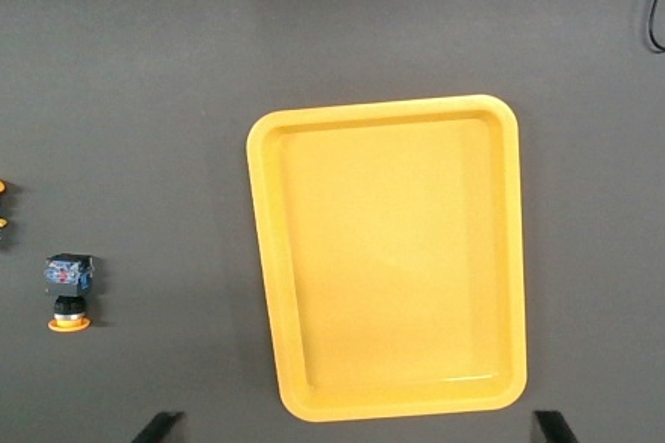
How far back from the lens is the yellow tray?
0.610 m.
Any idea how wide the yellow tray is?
0.265 m.
